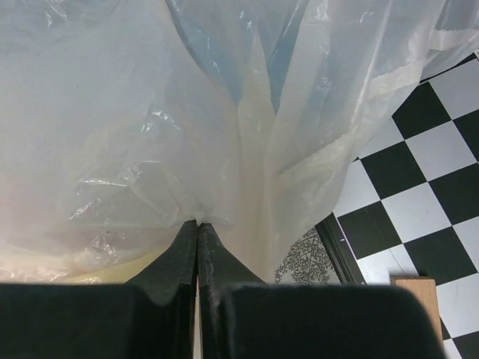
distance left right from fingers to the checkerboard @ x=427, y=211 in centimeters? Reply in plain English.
Should be 17.1 centimeters to the right.
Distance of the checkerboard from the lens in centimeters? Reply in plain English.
24.5 centimeters or so.
